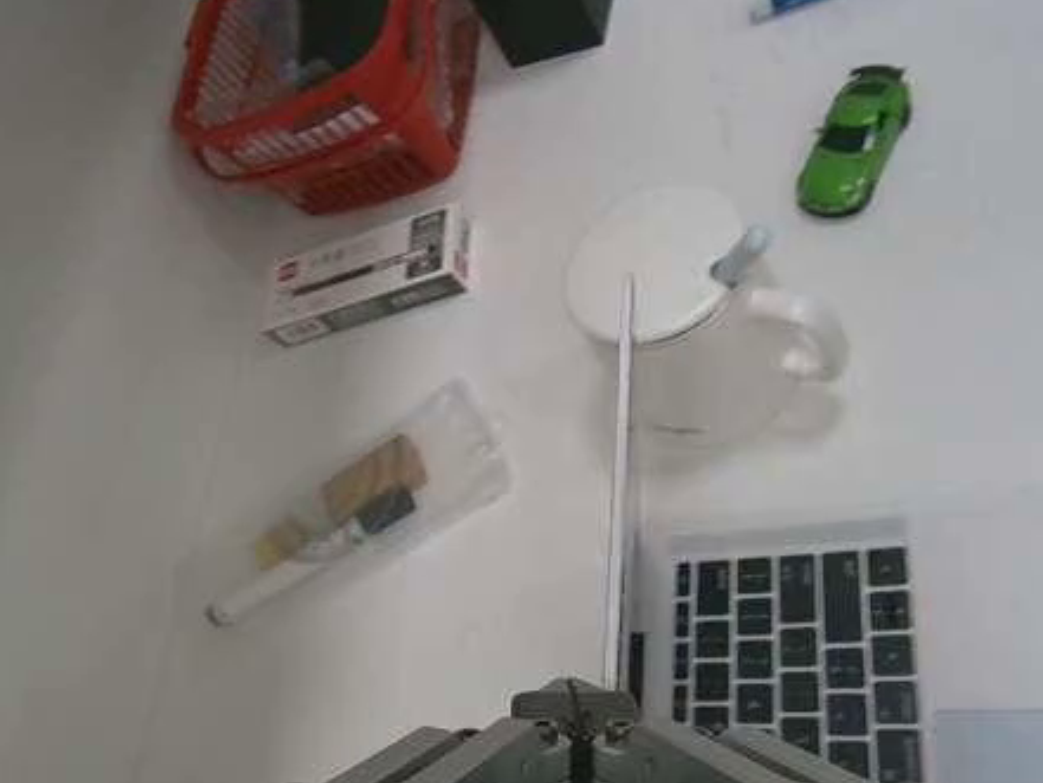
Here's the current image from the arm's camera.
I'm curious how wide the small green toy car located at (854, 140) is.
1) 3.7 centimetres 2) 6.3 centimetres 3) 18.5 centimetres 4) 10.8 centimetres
1) 3.7 centimetres

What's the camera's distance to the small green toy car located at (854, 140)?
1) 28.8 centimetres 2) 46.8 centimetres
2) 46.8 centimetres

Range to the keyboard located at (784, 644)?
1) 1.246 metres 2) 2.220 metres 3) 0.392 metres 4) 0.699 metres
3) 0.392 metres

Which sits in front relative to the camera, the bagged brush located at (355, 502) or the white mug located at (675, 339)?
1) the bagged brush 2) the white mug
2) the white mug

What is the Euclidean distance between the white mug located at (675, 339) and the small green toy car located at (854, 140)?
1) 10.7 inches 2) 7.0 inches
2) 7.0 inches

